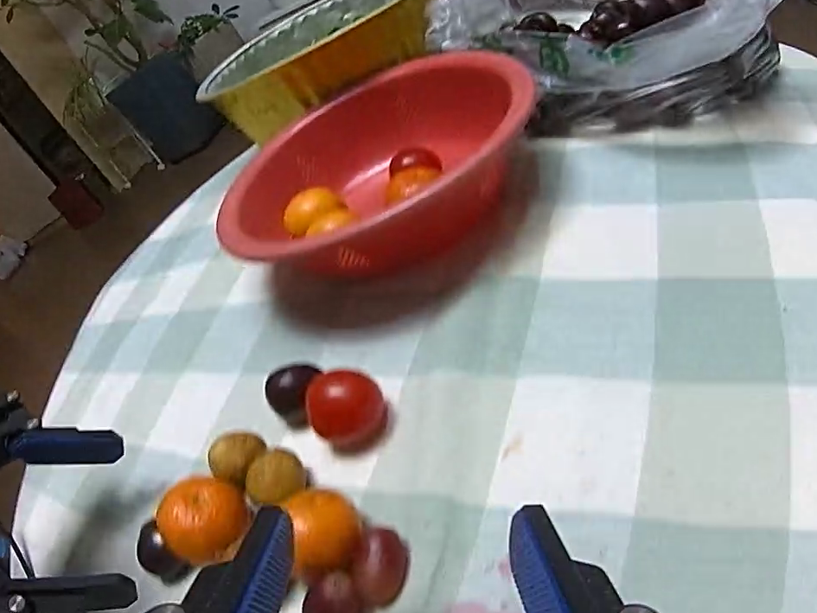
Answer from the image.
Query: Please compare the red tomato at (347, 409) and the red colander bowl and say which is nearer to the camera.
A: the red colander bowl B: the red tomato
Result: B
Query: To pick up the red tomato at (347, 409), how wide is it across?
A: 27 centimeters B: 3 centimeters C: 7 centimeters D: 13 centimeters
Result: B
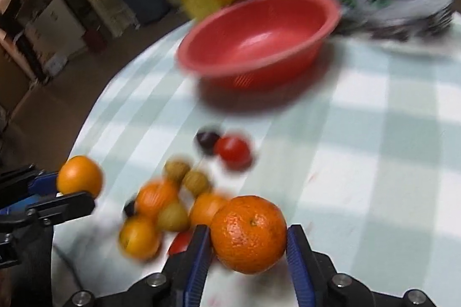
Query: Please compare the red tomato at (231, 149) and the red colander bowl and say which is nearer to the camera.
A: the red tomato B: the red colander bowl
Result: A
Query: To pick up the orange at (247, 230), how wide is it across?
A: 5 centimeters B: 4 centimeters C: 11 centimeters D: 8 centimeters
Result: B
